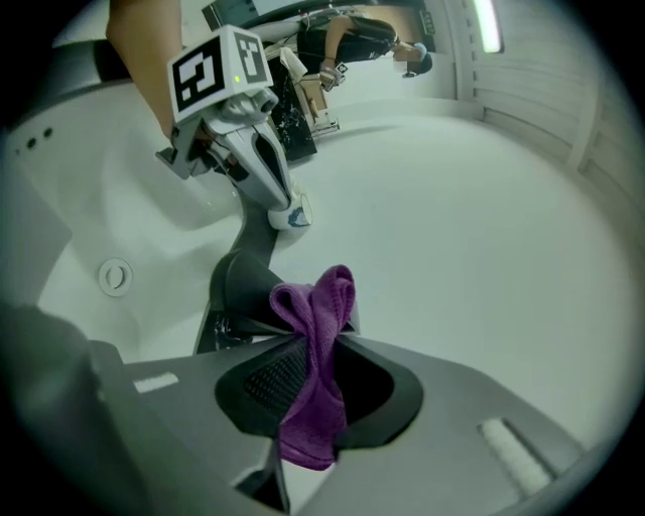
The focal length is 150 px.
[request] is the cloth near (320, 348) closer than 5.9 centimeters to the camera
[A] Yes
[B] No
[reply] B
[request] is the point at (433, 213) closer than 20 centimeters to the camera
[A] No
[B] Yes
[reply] A
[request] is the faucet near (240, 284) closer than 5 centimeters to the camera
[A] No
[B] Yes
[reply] A
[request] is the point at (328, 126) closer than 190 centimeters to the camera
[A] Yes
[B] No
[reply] A
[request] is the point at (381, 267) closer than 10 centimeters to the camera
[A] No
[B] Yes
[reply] A
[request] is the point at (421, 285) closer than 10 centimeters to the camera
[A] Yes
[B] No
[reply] B
